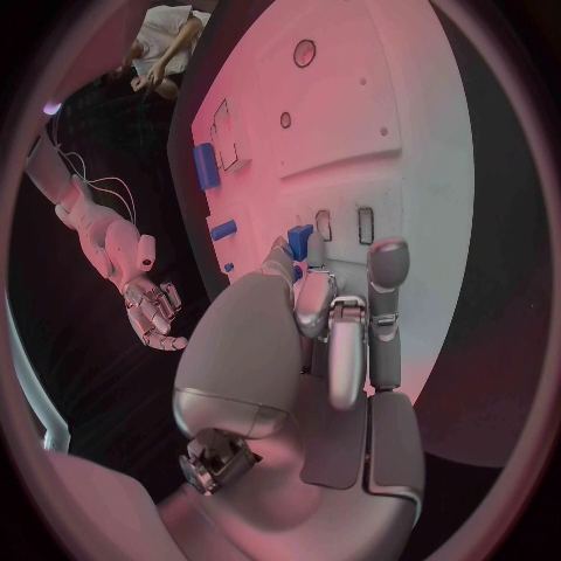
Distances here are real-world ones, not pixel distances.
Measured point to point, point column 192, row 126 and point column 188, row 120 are 37 mm apart.
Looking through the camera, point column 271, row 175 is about 156 mm away.
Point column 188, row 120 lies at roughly 245 mm from the camera.
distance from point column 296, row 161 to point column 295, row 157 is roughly 4 mm
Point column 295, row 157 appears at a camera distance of 123 mm.
